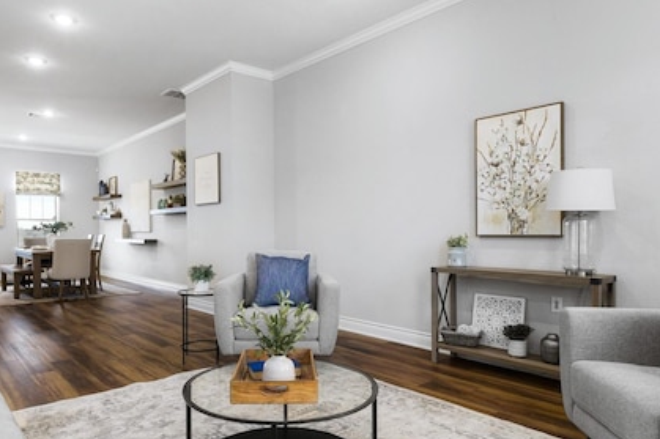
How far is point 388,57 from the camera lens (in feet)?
14.3

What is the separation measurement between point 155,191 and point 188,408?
276 inches

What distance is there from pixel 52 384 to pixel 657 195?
3.89 meters

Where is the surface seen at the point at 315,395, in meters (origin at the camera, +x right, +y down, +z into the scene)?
(-0.05, 0.61, 1.69)

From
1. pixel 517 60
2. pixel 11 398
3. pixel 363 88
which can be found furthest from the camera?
pixel 363 88

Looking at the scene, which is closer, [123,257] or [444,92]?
[444,92]

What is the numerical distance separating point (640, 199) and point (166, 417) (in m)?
2.96

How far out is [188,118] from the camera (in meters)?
5.93

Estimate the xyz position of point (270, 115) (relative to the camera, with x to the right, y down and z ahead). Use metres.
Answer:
(-0.70, -1.19, 5.51)

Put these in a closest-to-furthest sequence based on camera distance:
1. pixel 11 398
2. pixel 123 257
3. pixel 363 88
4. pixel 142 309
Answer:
pixel 11 398, pixel 363 88, pixel 142 309, pixel 123 257

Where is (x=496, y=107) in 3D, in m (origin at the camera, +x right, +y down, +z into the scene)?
(1.20, -0.81, 3.65)

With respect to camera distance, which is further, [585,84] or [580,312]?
[585,84]

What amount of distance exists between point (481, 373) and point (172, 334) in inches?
110

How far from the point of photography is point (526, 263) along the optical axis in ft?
11.4

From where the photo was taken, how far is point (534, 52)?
3.47 m

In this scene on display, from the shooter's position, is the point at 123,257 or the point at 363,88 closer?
the point at 363,88

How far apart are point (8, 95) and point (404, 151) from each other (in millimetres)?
5423

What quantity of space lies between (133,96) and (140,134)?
2.39m

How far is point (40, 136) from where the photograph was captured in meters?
8.69

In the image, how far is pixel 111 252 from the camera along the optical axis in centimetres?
992

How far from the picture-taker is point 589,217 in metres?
3.18

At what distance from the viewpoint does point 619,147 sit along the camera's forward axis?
309 centimetres

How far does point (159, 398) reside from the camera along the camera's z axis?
9.18 feet
